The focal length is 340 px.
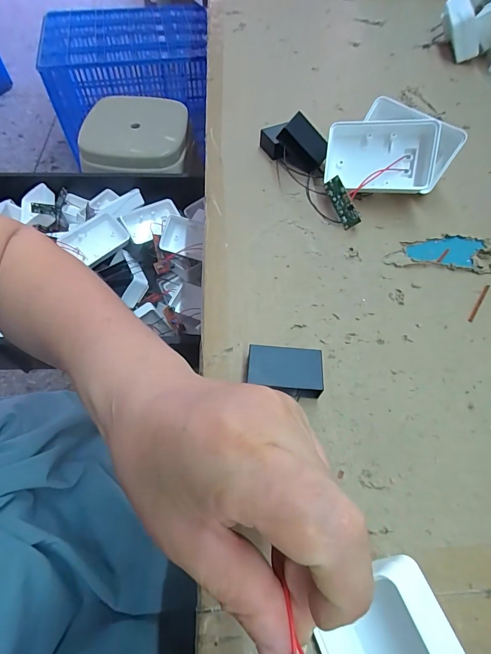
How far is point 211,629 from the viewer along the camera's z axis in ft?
0.55

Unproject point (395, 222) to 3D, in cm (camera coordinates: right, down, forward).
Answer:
(13.7, -9.6, 31.1)

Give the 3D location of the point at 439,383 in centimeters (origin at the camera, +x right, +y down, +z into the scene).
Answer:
(13.4, 3.9, 23.5)

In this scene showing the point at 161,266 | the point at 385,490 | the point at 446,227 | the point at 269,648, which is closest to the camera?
the point at 269,648

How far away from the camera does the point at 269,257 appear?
283 millimetres

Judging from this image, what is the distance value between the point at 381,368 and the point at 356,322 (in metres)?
0.04

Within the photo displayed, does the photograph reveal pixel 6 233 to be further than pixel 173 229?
No

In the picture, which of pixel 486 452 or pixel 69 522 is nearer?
pixel 486 452

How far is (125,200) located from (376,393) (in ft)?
1.85

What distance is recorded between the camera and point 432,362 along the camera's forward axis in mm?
241

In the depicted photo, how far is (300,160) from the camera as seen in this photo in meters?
0.34

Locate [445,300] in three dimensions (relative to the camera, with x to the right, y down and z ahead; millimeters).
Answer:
(158, -21, 269)

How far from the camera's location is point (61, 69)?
1316 millimetres

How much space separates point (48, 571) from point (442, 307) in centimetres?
38.0

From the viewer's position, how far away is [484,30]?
1.501 feet

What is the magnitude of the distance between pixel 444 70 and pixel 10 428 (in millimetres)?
675

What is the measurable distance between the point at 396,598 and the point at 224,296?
198 millimetres

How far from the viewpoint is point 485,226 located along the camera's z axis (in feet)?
1.02

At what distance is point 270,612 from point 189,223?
0.49 metres

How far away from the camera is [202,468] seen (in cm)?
9.8

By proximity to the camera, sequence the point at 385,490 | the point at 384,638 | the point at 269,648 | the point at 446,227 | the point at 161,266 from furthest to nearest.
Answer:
the point at 161,266 → the point at 446,227 → the point at 385,490 → the point at 384,638 → the point at 269,648

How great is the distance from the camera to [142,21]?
4.751 feet

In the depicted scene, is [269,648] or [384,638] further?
[384,638]
